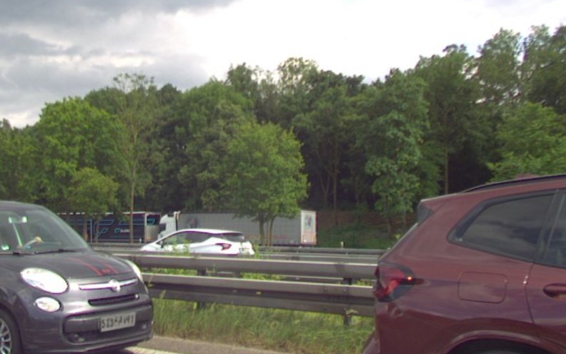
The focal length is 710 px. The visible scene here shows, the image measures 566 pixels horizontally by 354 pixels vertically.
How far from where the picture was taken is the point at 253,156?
4634 centimetres

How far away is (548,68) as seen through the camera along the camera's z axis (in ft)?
259

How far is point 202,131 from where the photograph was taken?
74378 millimetres

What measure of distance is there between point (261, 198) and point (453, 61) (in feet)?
115

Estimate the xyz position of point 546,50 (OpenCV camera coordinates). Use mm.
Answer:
(22159, -10542, 67681)

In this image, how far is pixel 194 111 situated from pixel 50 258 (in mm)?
72926

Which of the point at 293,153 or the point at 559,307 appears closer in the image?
the point at 559,307

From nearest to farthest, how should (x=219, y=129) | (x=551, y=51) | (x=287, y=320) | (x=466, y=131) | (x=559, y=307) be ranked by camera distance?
(x=559, y=307) < (x=287, y=320) < (x=551, y=51) < (x=219, y=129) < (x=466, y=131)

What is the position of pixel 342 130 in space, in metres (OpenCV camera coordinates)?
(5.74, -4.57, 76.04)

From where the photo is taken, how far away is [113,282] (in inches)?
257

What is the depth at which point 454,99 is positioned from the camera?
7879 cm

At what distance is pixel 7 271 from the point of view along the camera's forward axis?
6.23 m

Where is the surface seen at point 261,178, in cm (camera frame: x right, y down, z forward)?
(-148, 11, 4460)

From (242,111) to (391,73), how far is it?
657 inches

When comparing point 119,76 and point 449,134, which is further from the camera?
point 449,134

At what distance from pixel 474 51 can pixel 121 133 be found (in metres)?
36.4

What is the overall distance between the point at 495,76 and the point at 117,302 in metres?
64.5

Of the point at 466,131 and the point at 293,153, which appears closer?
the point at 293,153

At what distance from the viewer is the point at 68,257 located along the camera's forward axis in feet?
21.1

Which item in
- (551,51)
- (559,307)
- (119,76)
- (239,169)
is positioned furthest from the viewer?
(551,51)

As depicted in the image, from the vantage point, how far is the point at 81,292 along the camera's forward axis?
6.26 metres

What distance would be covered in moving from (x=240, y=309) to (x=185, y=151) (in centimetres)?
6639

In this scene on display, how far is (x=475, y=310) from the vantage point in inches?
162
